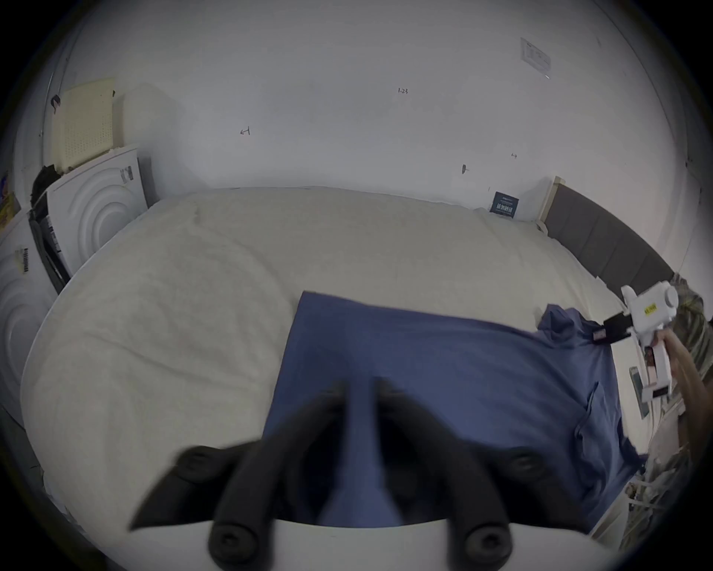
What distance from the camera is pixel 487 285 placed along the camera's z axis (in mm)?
392

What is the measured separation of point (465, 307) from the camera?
0.334 m

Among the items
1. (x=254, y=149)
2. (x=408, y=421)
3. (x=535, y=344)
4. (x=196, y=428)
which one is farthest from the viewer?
(x=254, y=149)

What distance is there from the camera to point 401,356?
0.812 ft

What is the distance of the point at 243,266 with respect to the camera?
0.349 m

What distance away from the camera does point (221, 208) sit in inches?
21.99

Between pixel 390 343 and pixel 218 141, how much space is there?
3.510ft

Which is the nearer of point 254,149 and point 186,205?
point 186,205

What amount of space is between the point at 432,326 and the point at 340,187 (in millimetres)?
774

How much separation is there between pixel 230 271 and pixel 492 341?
1.465 ft

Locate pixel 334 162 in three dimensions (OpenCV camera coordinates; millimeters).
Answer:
(-96, -521, 792)

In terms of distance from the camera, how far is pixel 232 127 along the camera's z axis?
64.7cm

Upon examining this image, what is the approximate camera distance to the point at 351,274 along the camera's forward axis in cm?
36.5

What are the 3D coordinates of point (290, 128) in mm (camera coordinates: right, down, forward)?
(-273, -648, 688)

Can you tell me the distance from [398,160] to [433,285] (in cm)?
68.2

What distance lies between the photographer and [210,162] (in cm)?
73.2

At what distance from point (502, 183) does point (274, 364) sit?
3.953 ft

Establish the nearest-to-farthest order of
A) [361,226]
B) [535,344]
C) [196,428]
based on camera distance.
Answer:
[196,428] < [535,344] < [361,226]

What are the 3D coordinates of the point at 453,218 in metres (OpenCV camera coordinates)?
(0.348, -0.245, 0.688)

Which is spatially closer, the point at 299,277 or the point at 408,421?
the point at 408,421

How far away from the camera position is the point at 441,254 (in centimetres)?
46.1

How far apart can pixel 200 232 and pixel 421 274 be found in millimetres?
535

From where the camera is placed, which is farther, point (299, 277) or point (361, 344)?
point (299, 277)
